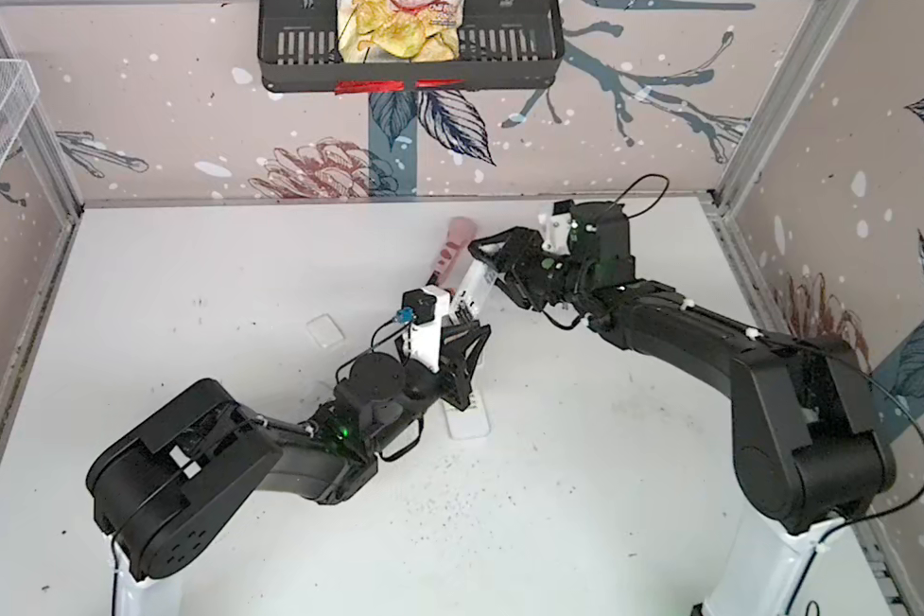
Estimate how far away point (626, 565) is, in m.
0.84
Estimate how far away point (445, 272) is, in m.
1.11
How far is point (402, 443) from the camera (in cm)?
93.5
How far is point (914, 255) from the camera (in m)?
0.83
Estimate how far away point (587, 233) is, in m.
0.78
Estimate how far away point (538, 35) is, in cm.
96.3
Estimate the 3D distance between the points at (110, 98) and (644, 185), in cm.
83.2
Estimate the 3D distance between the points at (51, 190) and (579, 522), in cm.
100.4
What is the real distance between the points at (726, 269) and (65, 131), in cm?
113.7
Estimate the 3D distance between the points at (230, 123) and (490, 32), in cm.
44.9
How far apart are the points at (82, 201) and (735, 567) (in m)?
1.14
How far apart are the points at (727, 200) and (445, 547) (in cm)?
83.3
